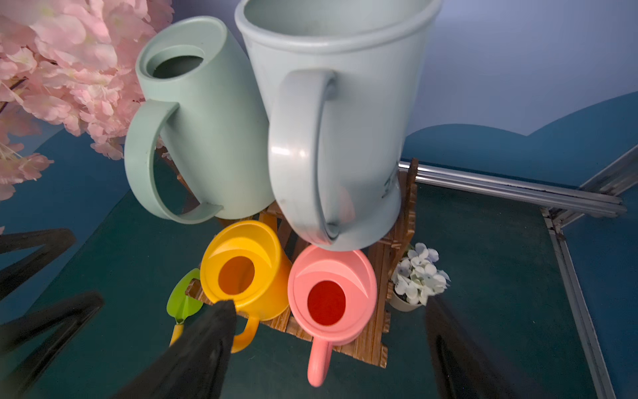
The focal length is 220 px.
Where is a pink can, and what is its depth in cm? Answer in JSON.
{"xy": [331, 296], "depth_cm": 24.3}
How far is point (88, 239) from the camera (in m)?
0.610
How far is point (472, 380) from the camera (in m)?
0.065
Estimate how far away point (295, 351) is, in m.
0.439
